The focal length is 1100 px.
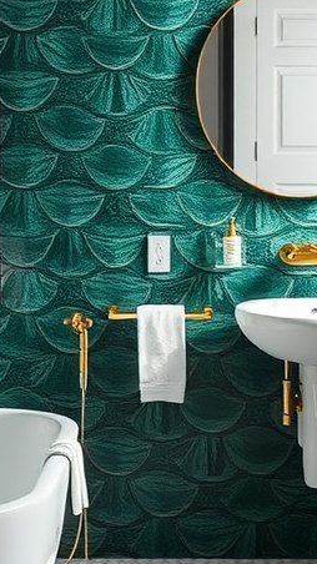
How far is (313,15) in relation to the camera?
361 centimetres

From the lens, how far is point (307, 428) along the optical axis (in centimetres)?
348

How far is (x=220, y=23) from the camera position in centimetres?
359

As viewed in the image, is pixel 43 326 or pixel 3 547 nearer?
pixel 3 547

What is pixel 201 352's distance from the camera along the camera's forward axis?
3.73m

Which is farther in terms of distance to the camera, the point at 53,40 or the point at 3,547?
the point at 53,40

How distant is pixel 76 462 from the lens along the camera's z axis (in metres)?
3.05

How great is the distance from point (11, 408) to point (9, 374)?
14cm

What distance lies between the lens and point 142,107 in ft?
12.0

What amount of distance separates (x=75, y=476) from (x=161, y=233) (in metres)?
0.96

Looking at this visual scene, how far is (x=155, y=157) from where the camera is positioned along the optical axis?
3.67 meters

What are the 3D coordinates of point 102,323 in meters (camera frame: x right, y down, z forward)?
(-0.19, 0.14, 3.73)

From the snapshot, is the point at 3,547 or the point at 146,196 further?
the point at 146,196

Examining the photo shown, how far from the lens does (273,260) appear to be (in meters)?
3.71

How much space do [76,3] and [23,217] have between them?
74 cm

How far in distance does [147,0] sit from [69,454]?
154cm

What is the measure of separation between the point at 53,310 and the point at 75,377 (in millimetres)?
240

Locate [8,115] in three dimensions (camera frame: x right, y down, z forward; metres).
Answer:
(-0.50, -0.56, 3.66)

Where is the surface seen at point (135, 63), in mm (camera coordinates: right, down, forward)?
(-78, -731, 3635)

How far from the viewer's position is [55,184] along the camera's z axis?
368 cm

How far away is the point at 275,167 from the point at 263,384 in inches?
28.6
